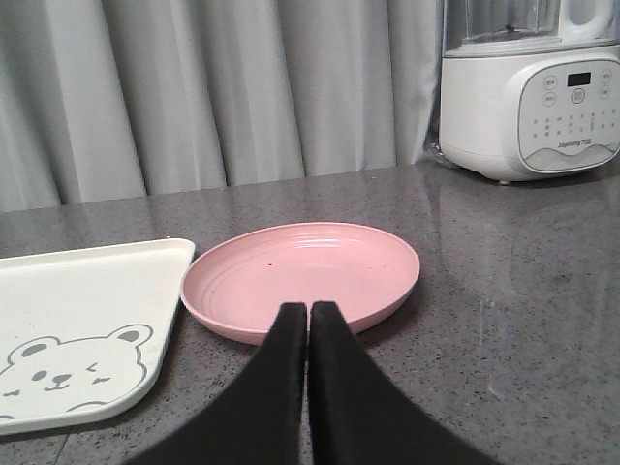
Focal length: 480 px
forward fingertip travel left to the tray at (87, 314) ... 25.5cm.
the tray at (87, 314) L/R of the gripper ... Left.
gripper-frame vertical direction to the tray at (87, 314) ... Down.
